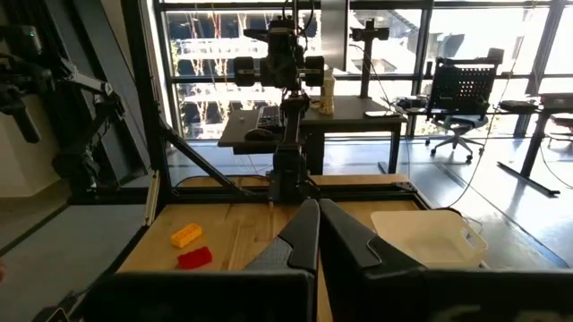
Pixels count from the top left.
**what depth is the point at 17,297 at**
1.58 m

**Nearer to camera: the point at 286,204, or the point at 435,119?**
the point at 286,204

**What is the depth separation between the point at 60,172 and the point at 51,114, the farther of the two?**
1.70 m

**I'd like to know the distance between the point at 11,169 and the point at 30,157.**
0.15 m

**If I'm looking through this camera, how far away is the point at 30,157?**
2.46 m

